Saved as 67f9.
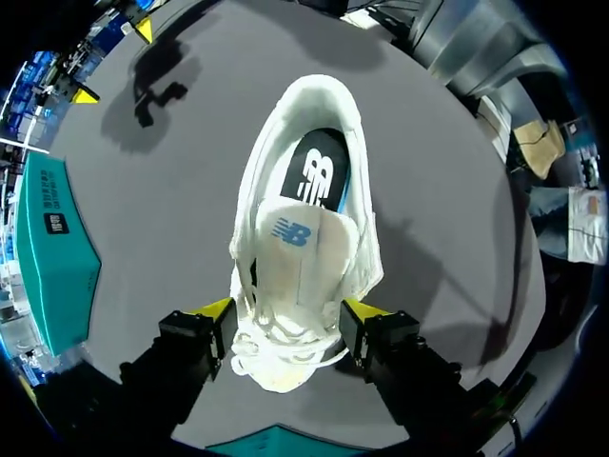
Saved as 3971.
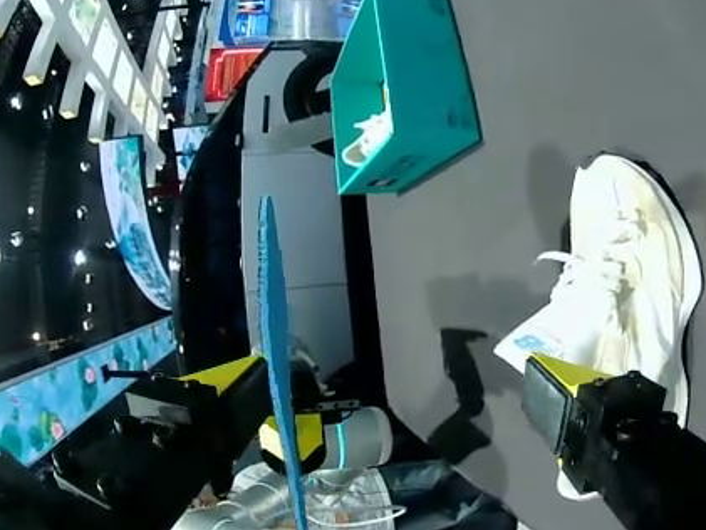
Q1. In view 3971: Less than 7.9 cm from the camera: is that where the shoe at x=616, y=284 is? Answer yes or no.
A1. no

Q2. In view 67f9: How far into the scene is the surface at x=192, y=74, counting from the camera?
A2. Close to 21.3 cm.

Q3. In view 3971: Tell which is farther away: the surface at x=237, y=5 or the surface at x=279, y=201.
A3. The surface at x=237, y=5 is deeper.

